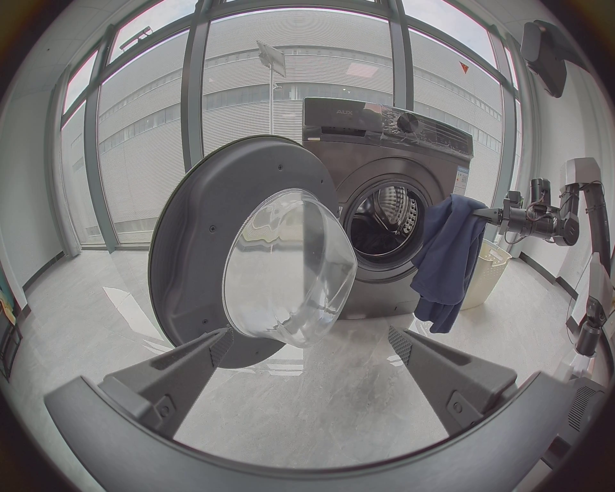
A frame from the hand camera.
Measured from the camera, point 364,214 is 79.0 centimetres away.
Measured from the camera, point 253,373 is 50.0 centimetres away.
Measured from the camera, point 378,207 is 76.3 centimetres away.
